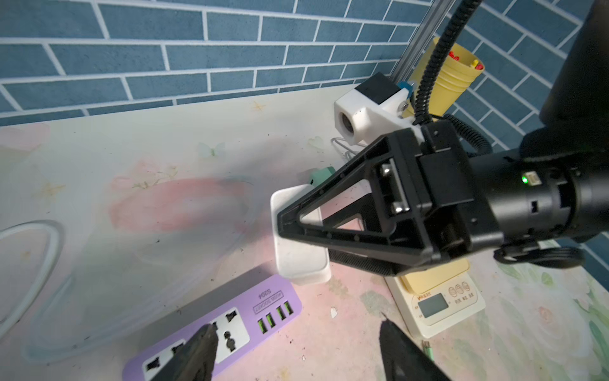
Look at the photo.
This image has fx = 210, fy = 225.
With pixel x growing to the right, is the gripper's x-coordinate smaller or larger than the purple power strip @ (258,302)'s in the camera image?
Larger.
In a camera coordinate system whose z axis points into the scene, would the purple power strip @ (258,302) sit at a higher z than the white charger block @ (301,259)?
Yes.
